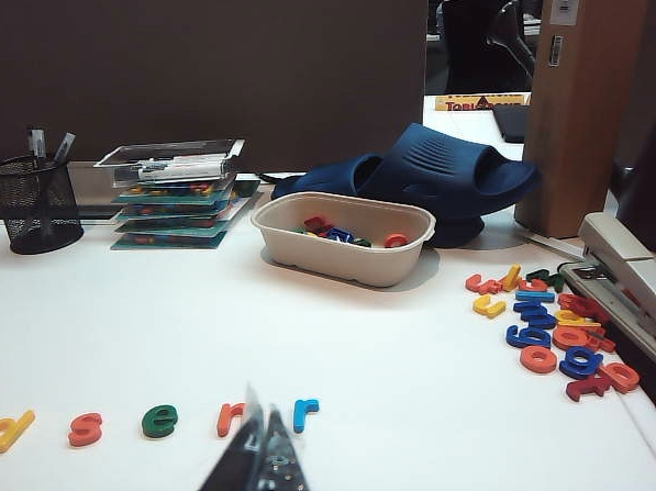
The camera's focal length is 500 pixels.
the stapler at [615, 276] offset from gripper (L/R): right 9.9 inches
the stapler at [615, 276] along-axis distance ahead of gripper: 10.7 inches
